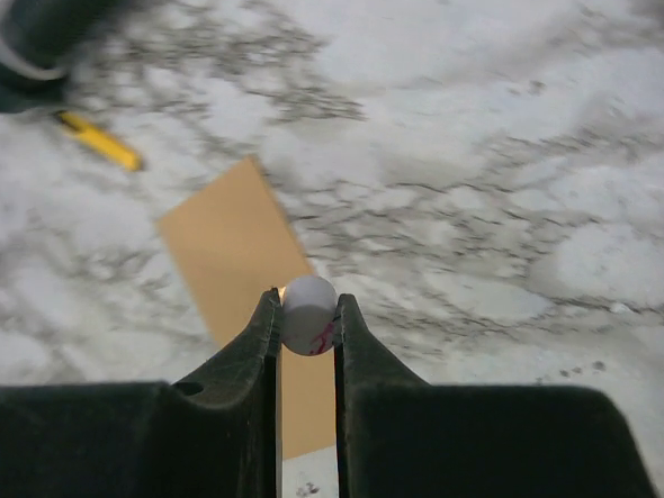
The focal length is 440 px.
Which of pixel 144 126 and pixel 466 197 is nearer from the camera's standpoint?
pixel 466 197

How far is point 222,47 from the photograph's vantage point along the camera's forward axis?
1.040 ft

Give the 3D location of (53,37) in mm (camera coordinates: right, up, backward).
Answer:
(-204, 155, -320)

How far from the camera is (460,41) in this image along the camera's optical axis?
0.843 feet

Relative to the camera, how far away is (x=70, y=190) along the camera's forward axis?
15.71 inches

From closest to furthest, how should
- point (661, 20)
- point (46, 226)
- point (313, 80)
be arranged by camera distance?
point (661, 20), point (313, 80), point (46, 226)

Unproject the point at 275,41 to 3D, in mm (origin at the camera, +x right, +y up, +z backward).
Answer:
(-39, 143, -301)

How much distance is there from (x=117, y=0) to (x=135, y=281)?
222mm

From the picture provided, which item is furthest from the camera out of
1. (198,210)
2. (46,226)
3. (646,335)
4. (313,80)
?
(46,226)

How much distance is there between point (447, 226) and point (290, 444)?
8.10 inches

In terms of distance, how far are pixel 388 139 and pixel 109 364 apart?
1.097 feet

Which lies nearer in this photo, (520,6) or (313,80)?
(520,6)

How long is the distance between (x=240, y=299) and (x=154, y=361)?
0.117 meters

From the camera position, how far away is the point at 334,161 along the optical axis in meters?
0.299

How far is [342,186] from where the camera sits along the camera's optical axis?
0.985ft

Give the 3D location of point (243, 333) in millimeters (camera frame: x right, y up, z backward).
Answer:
(-21, -20, -105)

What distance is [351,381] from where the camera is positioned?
2.99 inches

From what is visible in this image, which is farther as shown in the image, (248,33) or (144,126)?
(144,126)

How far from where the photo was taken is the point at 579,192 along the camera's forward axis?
0.813 feet

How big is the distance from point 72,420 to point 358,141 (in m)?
0.274

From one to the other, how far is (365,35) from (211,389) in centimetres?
26.2

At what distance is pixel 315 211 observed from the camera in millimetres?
311

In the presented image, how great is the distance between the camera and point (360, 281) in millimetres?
307
